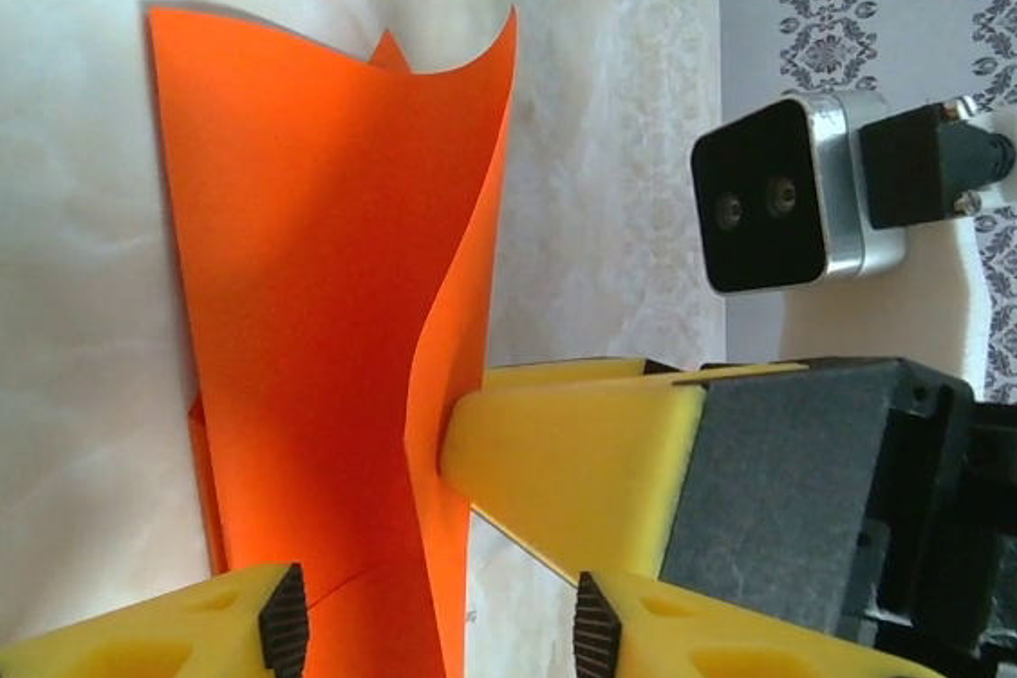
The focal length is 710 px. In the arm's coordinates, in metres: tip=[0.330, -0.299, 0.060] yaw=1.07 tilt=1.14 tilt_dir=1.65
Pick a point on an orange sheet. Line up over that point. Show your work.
Orange sheet: at (333, 178)
Going straight down, the gripper lands at: (203, 560)
Gap right in the image ~ 0.025 m
Gap up in the image ~ 0.069 m
Image right, in the arm's axes = (cos(yaw), sin(yaw)) = (cos(1.07), sin(1.07)) = (0.480, 0.877)
Image up, in the arm's axes = (-sin(yaw), cos(yaw)) = (-0.877, 0.480)
Move = gap right * image right + gap up * image up = 0.025 * (0.480, 0.877) + 0.069 * (-0.877, 0.480) = (-0.049, 0.055) m
Goal = tip + move = (0.330, -0.299) + (-0.049, 0.055) = (0.281, -0.244) m
Distance to move = sqrt((-0.049)**2 + 0.055**2) = 0.074 m
Lined up to begin with (within 0.02 m)? 0.074 >= 0.02, so no
